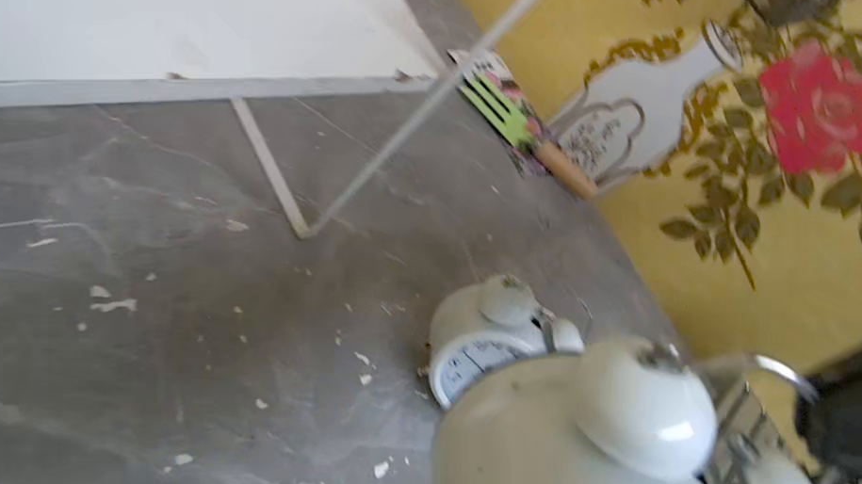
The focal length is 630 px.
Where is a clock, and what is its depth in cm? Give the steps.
Position in the image: (493, 326)
Edges: (429, 360), (544, 309)
Apparent size = √((544 − 429)² + (360 − 309)²) = 126 px
Physical size ≈ 7.8 cm
Depth = focal length × physical size ÷ apparent size = 630 × 7.8 ÷ 126 = 39.0 cm
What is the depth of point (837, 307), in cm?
67.2
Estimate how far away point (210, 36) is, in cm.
25.2
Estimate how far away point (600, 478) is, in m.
0.140
